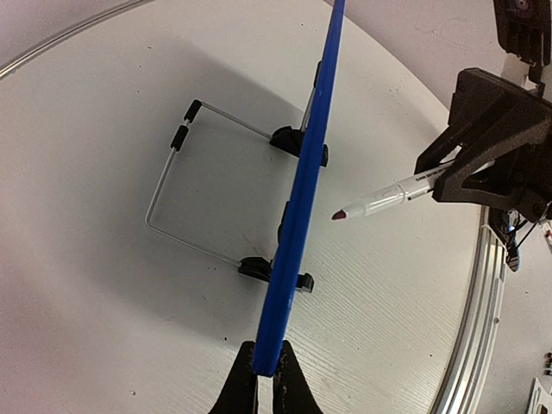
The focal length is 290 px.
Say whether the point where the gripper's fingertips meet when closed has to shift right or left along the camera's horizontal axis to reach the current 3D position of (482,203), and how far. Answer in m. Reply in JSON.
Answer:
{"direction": "right", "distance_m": 0.120}

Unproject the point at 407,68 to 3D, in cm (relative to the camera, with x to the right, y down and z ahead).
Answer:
(33.6, -32.2, 60.7)

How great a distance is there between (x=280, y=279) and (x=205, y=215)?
0.224 meters

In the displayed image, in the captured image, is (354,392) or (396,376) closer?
(354,392)

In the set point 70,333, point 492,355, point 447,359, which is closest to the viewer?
point 70,333

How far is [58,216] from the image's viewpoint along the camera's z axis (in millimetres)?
226

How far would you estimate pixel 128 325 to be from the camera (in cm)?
21.7

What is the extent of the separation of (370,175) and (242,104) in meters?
0.196

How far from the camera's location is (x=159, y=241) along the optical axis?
25.6cm

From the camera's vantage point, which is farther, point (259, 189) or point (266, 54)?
point (266, 54)

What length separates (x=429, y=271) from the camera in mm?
367

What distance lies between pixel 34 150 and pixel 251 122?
0.831ft

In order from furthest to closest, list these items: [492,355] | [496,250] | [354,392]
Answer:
1. [496,250]
2. [492,355]
3. [354,392]

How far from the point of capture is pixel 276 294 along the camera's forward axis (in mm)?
66

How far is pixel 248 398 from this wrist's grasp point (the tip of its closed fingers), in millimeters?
33

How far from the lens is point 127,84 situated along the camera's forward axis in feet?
1.000

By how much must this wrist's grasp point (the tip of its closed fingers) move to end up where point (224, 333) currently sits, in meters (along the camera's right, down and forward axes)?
(-0.040, 0.067, 0.151)

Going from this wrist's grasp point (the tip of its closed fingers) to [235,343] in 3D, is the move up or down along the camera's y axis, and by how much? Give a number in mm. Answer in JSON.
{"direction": "down", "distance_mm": 77}

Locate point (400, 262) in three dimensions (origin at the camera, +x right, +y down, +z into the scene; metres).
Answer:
(0.172, 0.080, 0.352)

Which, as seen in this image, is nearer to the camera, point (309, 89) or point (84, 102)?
point (84, 102)

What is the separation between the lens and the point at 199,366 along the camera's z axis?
0.738 ft

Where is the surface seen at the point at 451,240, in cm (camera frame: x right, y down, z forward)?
(29.8, 6.3, 41.2)

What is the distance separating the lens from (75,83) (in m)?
0.280

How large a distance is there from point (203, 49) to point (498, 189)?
0.387 metres

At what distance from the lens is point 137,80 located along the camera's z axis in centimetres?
31.2

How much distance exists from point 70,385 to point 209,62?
402 mm

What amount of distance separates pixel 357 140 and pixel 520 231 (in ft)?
1.588
